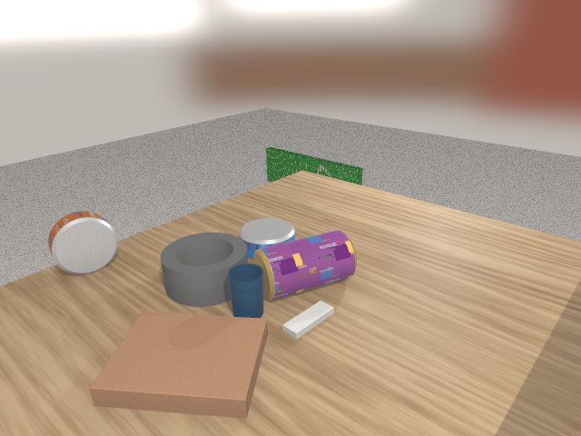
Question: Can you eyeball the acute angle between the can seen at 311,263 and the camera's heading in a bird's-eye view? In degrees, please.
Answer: 65

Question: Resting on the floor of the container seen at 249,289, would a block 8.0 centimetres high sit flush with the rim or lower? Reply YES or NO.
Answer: NO

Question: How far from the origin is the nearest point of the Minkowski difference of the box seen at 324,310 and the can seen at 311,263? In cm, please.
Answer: 2.2

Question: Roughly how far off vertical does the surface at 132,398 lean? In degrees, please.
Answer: 0

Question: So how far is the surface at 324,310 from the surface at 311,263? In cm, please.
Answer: 5.8

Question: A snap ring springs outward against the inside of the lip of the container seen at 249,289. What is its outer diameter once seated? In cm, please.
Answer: 4.0

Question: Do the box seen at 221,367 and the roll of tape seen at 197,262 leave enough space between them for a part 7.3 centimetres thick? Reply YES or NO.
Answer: NO

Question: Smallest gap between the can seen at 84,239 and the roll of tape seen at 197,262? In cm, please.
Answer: 8.8

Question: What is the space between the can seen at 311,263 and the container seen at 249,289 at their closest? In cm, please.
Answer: 0.6

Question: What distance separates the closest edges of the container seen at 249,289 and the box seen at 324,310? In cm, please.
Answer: 3.7

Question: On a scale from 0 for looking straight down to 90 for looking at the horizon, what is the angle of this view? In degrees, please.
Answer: 66

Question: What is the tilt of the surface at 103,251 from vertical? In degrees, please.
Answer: 0

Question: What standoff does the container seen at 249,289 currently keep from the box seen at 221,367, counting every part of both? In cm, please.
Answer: 2.0

